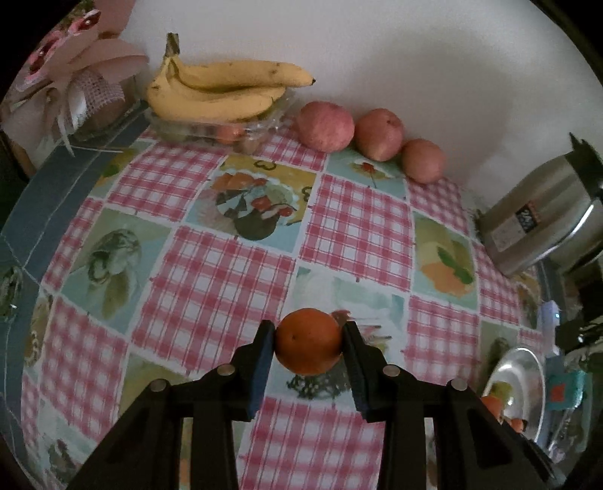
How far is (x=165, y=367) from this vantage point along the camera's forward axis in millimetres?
151

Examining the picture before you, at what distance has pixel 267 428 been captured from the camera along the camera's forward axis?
5.92 inches

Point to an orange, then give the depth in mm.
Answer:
(308, 340), 104 mm

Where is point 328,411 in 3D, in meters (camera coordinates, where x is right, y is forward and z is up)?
(0.019, 0.165, -0.121)

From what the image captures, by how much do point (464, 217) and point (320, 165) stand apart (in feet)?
0.80

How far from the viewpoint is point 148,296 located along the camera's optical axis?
17.1 cm

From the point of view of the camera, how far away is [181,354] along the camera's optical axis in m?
0.16

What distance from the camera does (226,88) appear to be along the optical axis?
0.22 metres

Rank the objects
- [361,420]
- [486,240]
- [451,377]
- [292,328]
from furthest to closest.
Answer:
[486,240] → [451,377] → [361,420] → [292,328]

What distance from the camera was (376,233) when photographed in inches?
9.60

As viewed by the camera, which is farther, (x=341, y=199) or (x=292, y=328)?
(x=341, y=199)

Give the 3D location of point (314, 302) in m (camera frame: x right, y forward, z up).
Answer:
(0.008, 0.202, -0.032)

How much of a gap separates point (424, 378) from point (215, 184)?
0.983 feet

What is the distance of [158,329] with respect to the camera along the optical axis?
16.3 cm

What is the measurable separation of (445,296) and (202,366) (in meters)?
0.26

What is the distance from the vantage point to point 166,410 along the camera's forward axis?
5.0 cm

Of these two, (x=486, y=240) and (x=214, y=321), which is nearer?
(x=214, y=321)

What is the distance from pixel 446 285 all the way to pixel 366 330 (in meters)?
0.12
